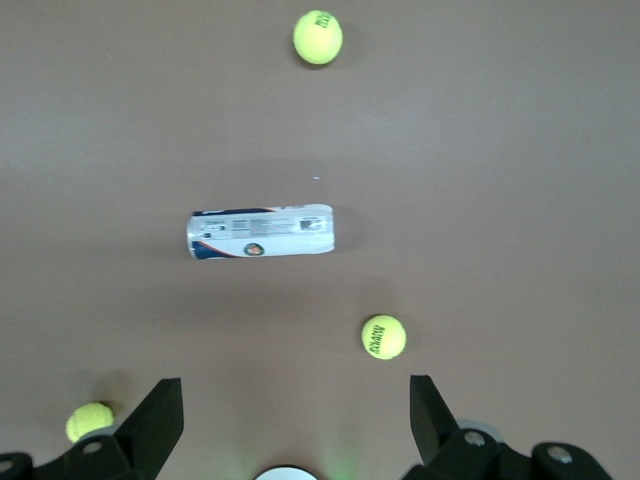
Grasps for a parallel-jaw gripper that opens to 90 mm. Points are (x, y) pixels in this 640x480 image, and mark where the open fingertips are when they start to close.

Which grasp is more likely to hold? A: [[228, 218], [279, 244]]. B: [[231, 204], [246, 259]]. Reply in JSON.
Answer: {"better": "B", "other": "too_narrow"}

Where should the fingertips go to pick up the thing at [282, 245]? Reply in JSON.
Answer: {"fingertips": [[260, 201], [265, 260]]}

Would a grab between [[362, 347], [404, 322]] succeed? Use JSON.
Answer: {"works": true}

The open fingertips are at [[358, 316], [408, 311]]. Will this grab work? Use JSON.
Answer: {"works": false, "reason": "slips"}

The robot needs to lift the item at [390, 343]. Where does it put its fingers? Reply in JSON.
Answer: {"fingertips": [[357, 343], [408, 326]]}

